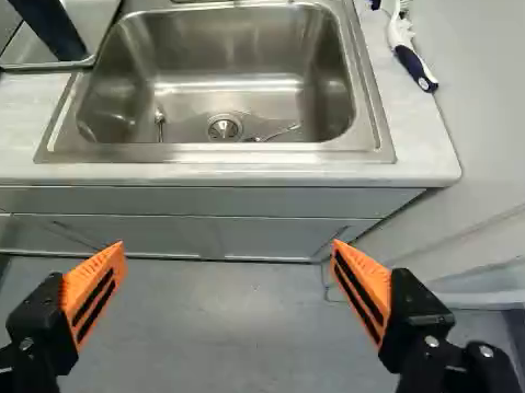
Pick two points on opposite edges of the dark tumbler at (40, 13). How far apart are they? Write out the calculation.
Actual size ≈ 7.3 cm
Opposite edges: (26, 22), (60, 3)
Size in pixels = √((60 − 26)² + (22 − 3)²) = 39 px
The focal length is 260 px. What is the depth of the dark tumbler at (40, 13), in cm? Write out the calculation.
Depth = focal length × actual size / size in pixels = 260 × 7.3 / 39 = 48.7 cm
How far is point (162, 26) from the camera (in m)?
0.690
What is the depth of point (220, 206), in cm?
55.6
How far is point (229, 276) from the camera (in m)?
1.213
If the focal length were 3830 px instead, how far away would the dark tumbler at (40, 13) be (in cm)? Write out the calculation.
Depth = focal length × actual size / size in pixels = 3830 × 7.3 / 39 = 716.9 cm
